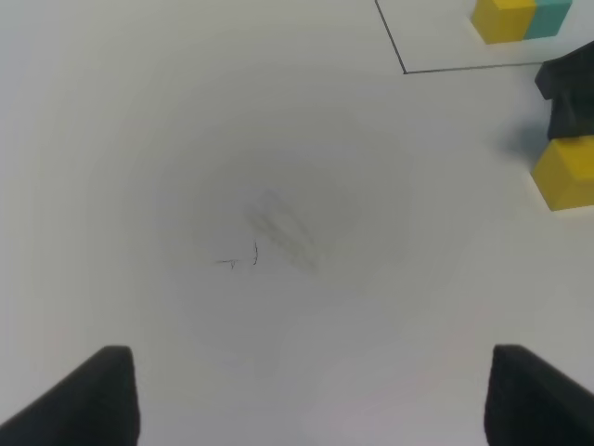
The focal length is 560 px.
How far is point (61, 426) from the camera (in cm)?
8.8
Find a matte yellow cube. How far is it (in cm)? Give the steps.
Position in the image: (563, 171)
Edge pixels: (562, 138), (562, 208)
Apparent span = 208 − 138 = 70 px
Physical span ≈ 5.3 cm
Distance from the camera = focal length × physical span ÷ apparent span = 560 × 5.3 ÷ 70 = 42.4 cm
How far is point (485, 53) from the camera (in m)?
0.545
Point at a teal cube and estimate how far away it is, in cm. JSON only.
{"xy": [541, 27], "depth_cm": 55.5}
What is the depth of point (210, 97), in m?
0.487
